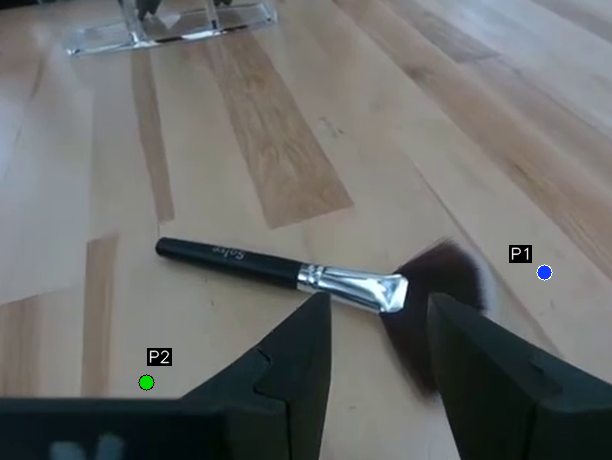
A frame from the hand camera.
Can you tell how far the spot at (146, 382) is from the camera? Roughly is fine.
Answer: I'd estimate 17 cm.
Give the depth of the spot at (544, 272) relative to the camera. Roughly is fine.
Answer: About 19 cm.
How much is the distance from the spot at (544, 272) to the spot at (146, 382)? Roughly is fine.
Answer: That's roughly 17 cm.
